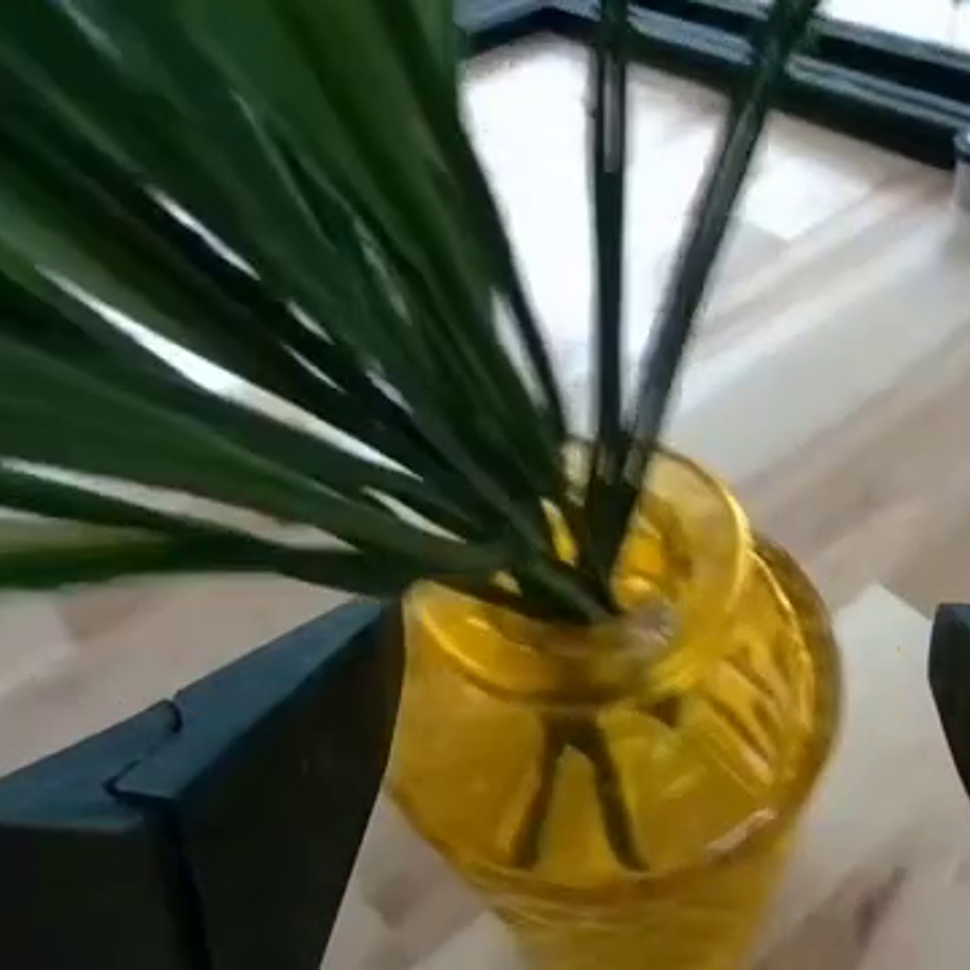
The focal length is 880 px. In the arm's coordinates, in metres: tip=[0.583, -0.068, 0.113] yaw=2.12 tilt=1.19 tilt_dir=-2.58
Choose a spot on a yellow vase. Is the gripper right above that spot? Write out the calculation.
Yellow vase: at (610, 750)
Where the gripper would land: (681, 700)
Error right in the picture ≈ -0.009 m
Error up in the picture ≈ -0.006 m
Picture right, in the arm's axes = (cos(yaw), sin(yaw)) = (cos(2.12), sin(2.12)) = (-0.522, 0.853)
Picture up, in the arm's axes = (-sin(yaw), cos(yaw)) = (-0.853, -0.522)
Move = error right × picture right + error up × picture up = -0.009 × (-0.522, 0.853) + (-0.006) × (-0.853, -0.522) = (0.010, -0.005) m
Goal = tip + move = (0.583, -0.068) + (0.010, -0.005) = (0.593, -0.073) m
Distance to move = √(0.010² + (-0.005)²) = 0.011 m
Lined up (within 0.02 m)? 0.011 < 0.02, so yes
